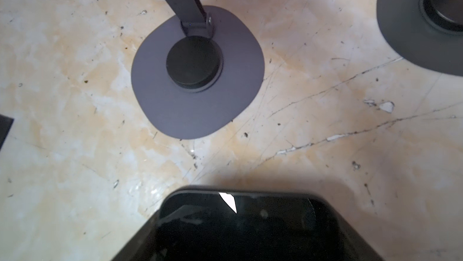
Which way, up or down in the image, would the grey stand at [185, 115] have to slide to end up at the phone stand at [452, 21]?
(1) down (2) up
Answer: 2
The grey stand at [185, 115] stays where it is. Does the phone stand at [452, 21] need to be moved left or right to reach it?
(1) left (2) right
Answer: 1
